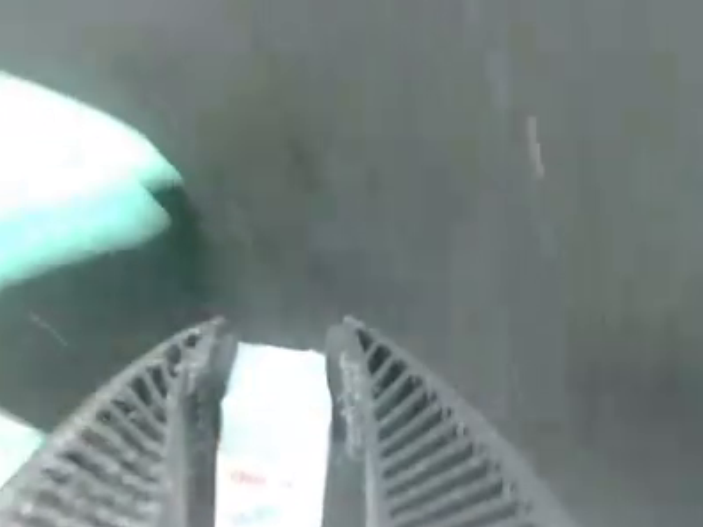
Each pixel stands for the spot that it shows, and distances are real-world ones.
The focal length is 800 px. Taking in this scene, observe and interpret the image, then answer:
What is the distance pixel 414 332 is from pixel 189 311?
0.080 metres

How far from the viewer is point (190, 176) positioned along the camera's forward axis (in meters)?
0.298

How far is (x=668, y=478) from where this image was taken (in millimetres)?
277

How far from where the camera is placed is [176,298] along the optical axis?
0.944ft

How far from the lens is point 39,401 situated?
0.280 metres

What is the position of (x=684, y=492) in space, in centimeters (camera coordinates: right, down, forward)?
(11.1, 7.6, 27.6)

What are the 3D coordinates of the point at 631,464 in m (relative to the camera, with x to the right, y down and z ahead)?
(0.094, 0.067, 0.278)

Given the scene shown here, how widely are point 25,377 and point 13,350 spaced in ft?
0.035

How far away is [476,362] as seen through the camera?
11.17 inches

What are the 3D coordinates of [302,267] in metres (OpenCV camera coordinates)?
(-0.018, 0.001, 0.290)

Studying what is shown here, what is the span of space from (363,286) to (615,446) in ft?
0.331

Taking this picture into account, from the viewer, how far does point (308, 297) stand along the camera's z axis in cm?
28.8

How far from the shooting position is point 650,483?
27.7 centimetres

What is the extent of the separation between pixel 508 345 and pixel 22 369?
17.1 centimetres

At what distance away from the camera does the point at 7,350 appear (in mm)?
283

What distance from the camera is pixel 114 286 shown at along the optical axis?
0.289 meters
